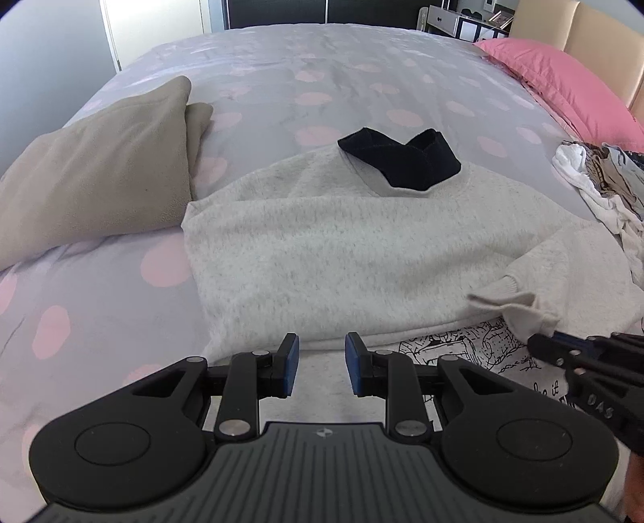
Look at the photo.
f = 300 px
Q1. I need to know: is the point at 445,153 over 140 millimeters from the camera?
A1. Yes

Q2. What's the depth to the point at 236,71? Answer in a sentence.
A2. The point at 236,71 has a depth from the camera of 637 millimeters.

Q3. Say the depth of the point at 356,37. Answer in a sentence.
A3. Along the camera's viewing axis, the point at 356,37 is 891 millimeters out.

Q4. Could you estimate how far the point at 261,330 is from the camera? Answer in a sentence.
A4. In camera coordinates, the point at 261,330 has a depth of 209 millimeters.

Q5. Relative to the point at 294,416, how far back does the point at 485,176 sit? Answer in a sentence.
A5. In this image, the point at 485,176 is behind the point at 294,416 by roughly 163 millimeters.

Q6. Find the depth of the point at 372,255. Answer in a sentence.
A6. The z-distance from the camera to the point at 372,255 is 271 millimeters.

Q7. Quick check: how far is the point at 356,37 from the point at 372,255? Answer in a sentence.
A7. The point at 356,37 and the point at 372,255 are 1073 millimeters apart.

